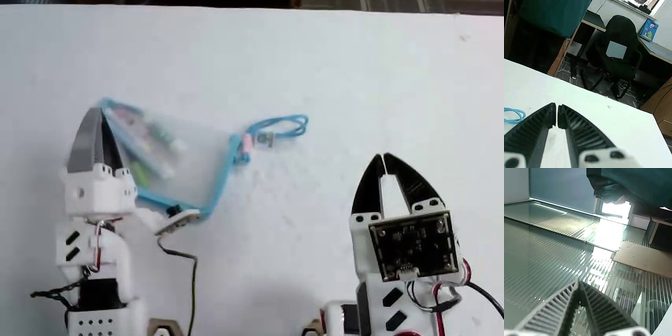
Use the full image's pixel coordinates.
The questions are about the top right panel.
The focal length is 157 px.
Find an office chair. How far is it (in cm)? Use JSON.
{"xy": [621, 29], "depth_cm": 224.1}
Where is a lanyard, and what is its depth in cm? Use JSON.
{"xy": [509, 121], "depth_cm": 39.5}
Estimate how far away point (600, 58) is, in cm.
214.4
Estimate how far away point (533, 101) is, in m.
0.48
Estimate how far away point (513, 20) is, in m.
1.33
